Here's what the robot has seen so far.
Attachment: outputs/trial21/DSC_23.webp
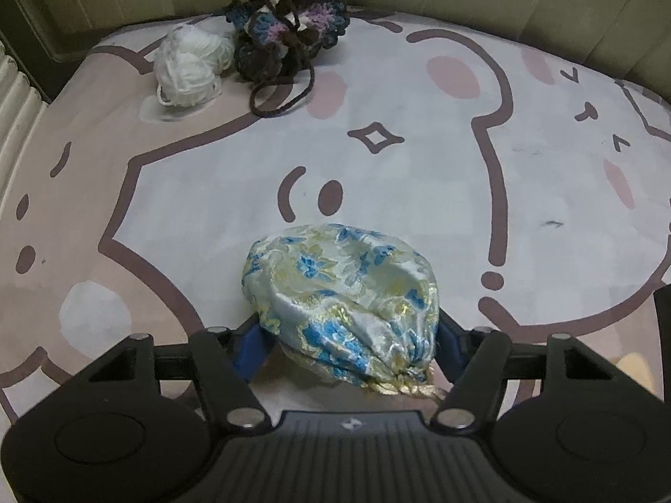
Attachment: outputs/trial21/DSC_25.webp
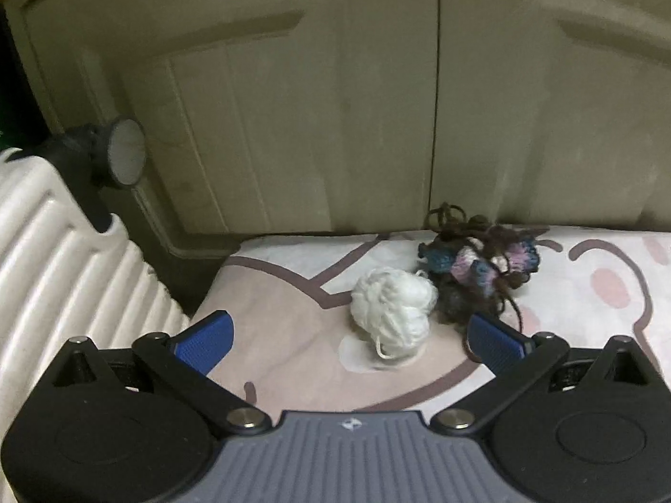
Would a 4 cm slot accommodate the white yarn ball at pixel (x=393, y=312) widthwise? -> no
